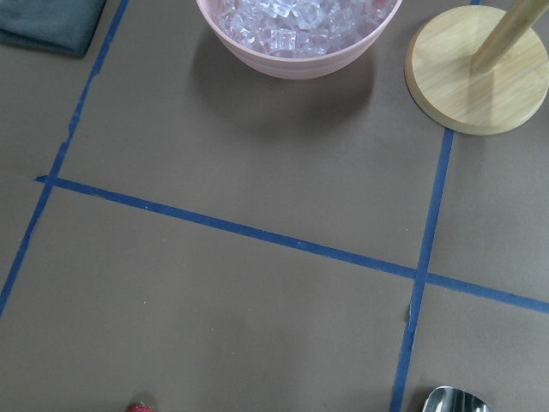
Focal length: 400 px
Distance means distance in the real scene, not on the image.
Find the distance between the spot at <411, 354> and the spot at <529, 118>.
Around 27.1 cm.
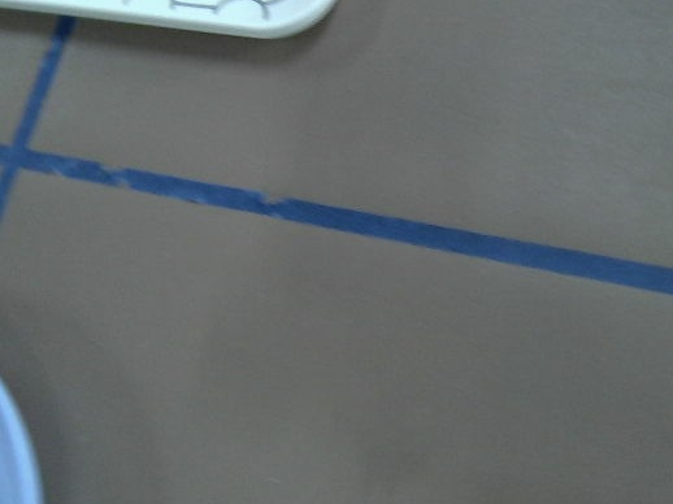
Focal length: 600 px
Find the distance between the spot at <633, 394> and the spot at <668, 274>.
Around 4.6 cm.
